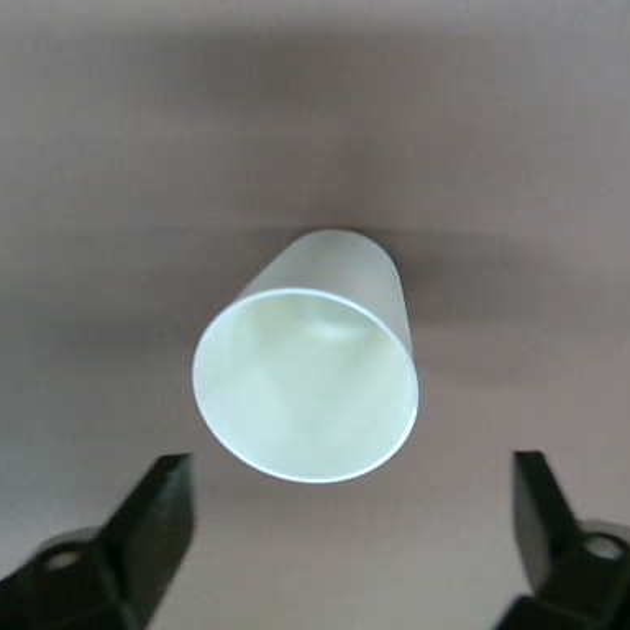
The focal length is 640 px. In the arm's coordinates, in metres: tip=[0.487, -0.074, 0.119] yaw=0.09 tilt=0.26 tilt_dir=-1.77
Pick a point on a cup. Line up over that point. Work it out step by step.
Cup: pixel (305, 378)
Going straight down, the gripper lands at: (388, 271)
Offset right in the image ≈ -0.032 m
Offset up in the image ≈ -0.033 m
Image right, in the arm's axes = (cos(yaw), sin(yaw)) = (cos(0.09), sin(0.09)) = (0.996, 0.090)
Image up, in the arm's axes = (-sin(yaw), cos(yaw)) = (-0.090, 0.996)
Move = offset right × image right + offset up × image up = -0.032 × (0.996, 0.090) + (-0.033) × (-0.090, 0.996) = (-0.029, -0.036) m
Target = tip + move = (0.487, -0.074) + (-0.029, -0.036) = (0.458, -0.110) m
Distance to move = √((-0.029)² + (-0.036)²) = 0.046 m
Lined up before moving (within 0.02 m)? 0.046 ≥ 0.02, so no
